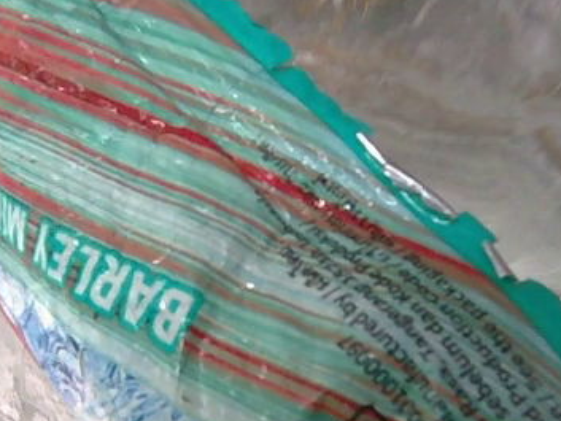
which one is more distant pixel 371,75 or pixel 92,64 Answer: pixel 371,75
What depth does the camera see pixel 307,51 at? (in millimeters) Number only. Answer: 212
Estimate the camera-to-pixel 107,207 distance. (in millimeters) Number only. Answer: 68
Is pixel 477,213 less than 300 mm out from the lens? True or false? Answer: True.
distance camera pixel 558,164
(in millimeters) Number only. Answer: 185
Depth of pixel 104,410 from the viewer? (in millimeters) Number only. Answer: 66
